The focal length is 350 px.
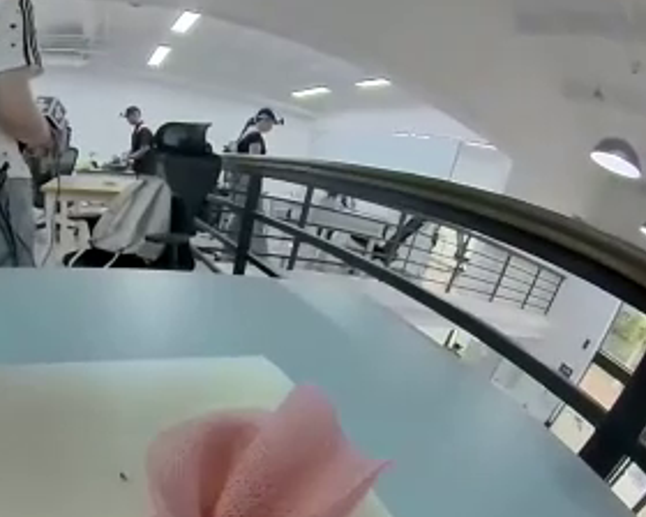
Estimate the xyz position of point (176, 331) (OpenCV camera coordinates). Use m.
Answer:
(-0.165, 0.078, 0.372)

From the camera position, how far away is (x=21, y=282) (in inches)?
14.65

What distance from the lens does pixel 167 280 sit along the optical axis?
526mm

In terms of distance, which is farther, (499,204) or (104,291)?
(499,204)

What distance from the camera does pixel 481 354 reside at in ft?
26.727

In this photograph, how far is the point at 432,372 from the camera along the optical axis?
0.484 metres

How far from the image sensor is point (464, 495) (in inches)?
9.85

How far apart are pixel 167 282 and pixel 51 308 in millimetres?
202

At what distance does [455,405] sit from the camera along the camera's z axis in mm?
411

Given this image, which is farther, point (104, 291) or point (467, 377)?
point (467, 377)

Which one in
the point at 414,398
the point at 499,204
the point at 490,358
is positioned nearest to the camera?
the point at 414,398

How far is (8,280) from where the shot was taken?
36.8 centimetres

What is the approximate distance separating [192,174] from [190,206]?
0.551 feet

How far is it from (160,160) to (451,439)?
184.4 cm

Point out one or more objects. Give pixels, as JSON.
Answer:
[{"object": "cloth", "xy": [252, 471]}]

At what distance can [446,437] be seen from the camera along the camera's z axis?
1.087ft

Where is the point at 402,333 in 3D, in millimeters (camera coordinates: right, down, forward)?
(137, 121, 611)

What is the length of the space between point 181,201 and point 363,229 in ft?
10.065
